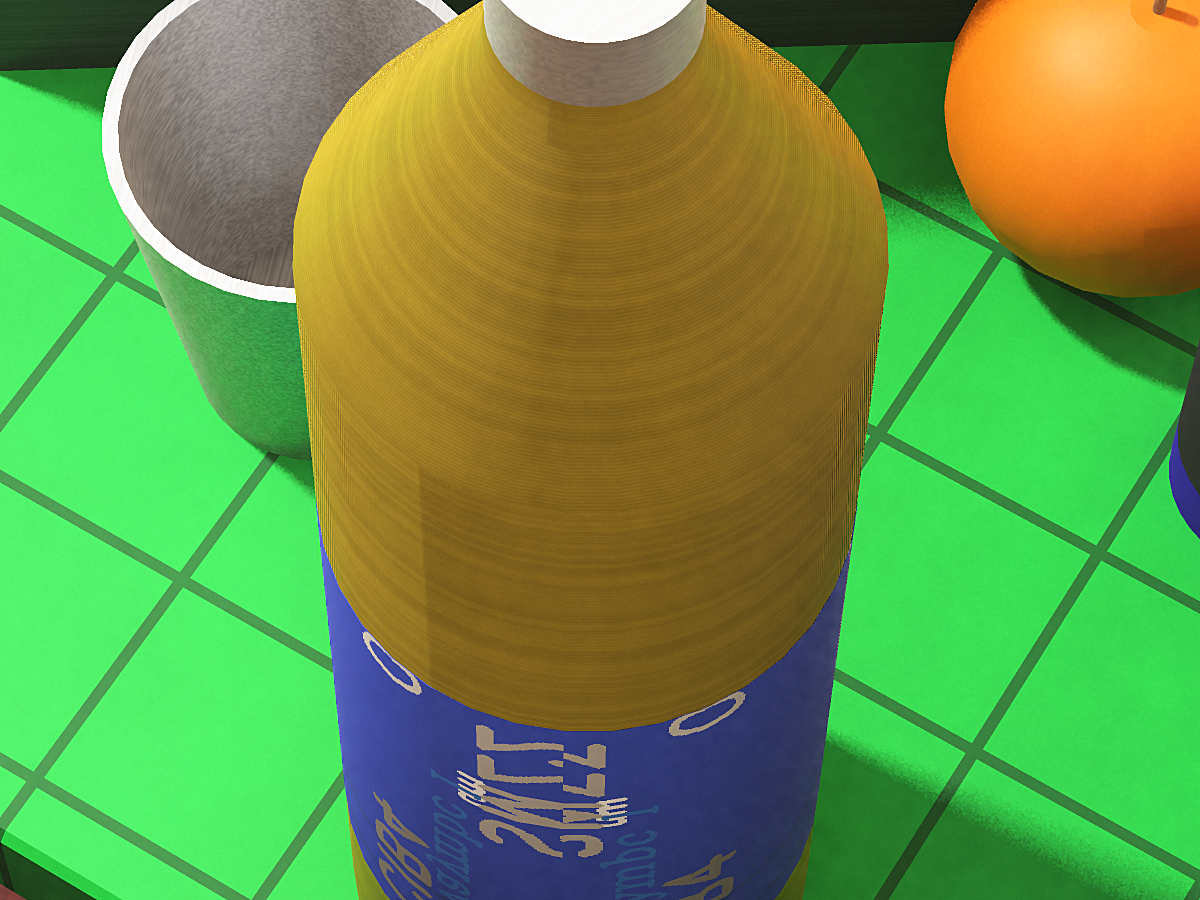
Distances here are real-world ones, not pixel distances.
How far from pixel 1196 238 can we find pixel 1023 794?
114 mm

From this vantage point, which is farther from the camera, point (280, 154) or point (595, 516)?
point (280, 154)

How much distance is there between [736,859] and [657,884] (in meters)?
0.017

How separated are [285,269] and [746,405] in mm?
298

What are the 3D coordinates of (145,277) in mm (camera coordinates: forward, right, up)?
(927, -94, 36)

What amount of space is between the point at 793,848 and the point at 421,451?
0.192 meters

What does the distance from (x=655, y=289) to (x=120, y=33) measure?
1.114 feet

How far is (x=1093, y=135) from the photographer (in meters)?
0.872

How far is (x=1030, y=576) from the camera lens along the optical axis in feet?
2.946

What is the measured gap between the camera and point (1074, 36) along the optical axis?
875mm

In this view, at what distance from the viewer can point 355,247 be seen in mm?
644

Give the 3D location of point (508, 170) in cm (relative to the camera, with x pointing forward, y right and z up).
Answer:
(61.5, -1.3, 3.8)

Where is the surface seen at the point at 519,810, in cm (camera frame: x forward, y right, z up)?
(74.4, -1.3, -6.0)

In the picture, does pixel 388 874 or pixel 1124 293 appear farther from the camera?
pixel 1124 293

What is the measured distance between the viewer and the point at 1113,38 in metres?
0.873

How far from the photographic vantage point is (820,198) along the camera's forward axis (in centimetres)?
64.4

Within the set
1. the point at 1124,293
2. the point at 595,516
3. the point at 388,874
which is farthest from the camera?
the point at 1124,293

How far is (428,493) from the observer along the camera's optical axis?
653mm

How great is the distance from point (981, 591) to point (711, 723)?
18.5 cm

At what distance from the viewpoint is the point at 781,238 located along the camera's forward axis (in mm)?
634

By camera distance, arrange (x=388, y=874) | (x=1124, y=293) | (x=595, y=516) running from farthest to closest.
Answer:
1. (x=1124, y=293)
2. (x=388, y=874)
3. (x=595, y=516)

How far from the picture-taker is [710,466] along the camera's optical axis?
643 millimetres
